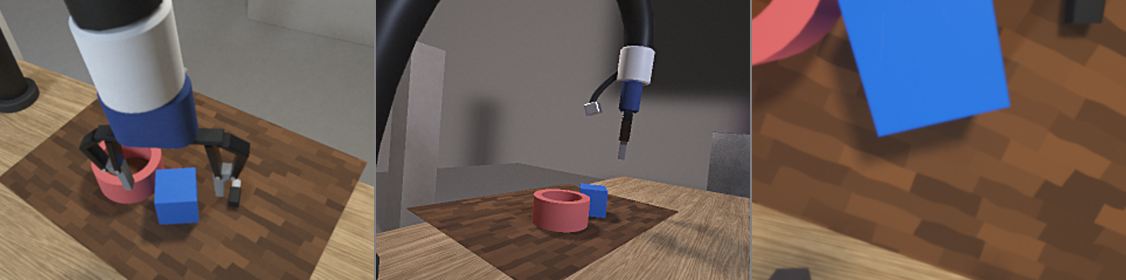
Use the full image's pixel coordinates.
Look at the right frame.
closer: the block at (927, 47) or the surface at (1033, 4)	block at (927, 47)
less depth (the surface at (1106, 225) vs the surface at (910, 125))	surface at (910, 125)
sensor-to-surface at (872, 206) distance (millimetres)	225
